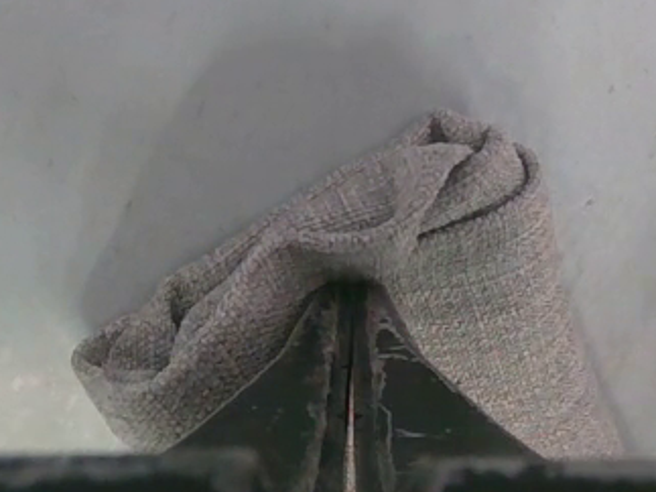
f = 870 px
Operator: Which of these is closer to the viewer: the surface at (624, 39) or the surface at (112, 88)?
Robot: the surface at (112, 88)
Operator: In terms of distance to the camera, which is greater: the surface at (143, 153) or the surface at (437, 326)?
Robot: the surface at (437, 326)
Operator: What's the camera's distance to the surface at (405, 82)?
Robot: 5.8 in
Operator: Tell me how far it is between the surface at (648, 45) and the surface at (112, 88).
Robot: 4.0 in
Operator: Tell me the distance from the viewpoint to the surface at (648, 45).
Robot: 6.5 in
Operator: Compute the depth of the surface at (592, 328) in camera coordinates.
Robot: 7.6 in
